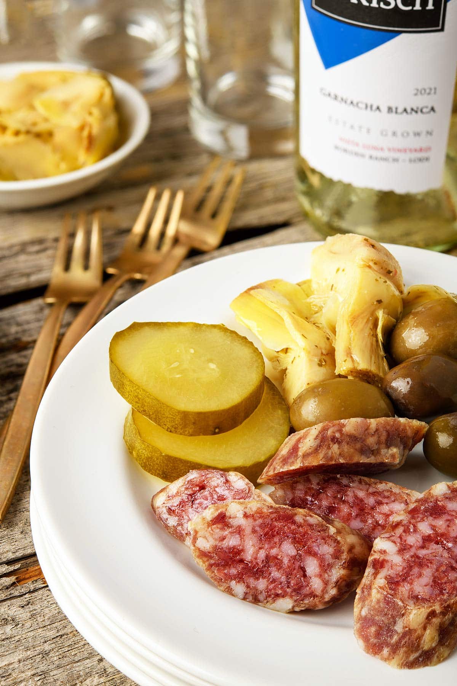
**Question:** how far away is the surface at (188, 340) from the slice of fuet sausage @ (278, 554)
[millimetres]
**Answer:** Approximately 83 millimetres.

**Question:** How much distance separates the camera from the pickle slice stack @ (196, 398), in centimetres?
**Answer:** Approximately 33.7 centimetres.

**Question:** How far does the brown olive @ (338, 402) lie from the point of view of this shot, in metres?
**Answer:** Approximately 0.340 metres.

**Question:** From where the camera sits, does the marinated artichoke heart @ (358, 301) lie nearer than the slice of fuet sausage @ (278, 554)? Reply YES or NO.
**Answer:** NO.

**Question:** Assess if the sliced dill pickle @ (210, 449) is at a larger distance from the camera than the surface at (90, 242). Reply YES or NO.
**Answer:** NO.

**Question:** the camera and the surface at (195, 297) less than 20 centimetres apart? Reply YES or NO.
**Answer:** NO.

